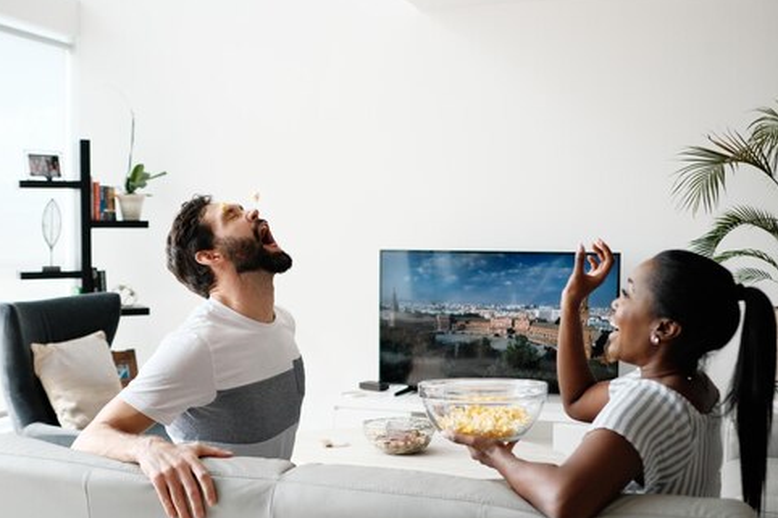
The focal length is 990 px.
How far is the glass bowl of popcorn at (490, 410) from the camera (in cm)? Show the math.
Opposite edges: (418, 394), (547, 398)
Real size ~ 29.9 cm
Size in pixels = sqrt((547 - 418)**2 + (398 - 394)**2) = 129 px
Depth = focal length * real size / size in pixels = 990 * 29.9 / 129 = 229.5 cm
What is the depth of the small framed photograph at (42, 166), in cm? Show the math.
Opposite edges: (27, 167), (61, 167)
Real size ~ 18.7 cm
Size in pixels = 61 - 27 = 34 px
Depth = focal length * real size / size in pixels = 990 * 18.7 / 34 = 544.5 cm
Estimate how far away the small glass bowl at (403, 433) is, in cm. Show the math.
Opposite edges: (363, 431), (434, 431)
Real size ~ 25.8 cm
Size in pixels = 434 - 363 = 71 px
Depth = focal length * real size / size in pixels = 990 * 25.8 / 71 = 359.7 cm
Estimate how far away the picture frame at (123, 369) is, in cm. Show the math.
Opposite edges: (118, 350), (125, 386)
Real size ~ 20.9 cm
Size in pixels = sqrt((125 - 118)**2 + (386 - 350)**2) = 37 px
Depth = focal length * real size / size in pixels = 990 * 20.9 / 37 = 559.2 cm
